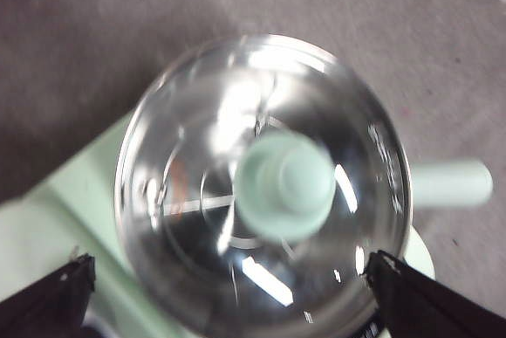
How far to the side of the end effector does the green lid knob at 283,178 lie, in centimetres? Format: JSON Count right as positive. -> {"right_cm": 2.0}
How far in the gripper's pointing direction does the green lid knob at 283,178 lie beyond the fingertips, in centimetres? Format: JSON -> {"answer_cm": 4.5}
